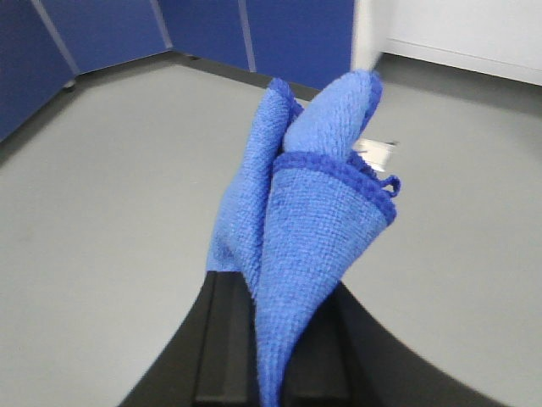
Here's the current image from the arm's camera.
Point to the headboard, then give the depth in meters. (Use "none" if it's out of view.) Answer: none
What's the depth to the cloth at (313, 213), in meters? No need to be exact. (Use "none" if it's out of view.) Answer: 0.1
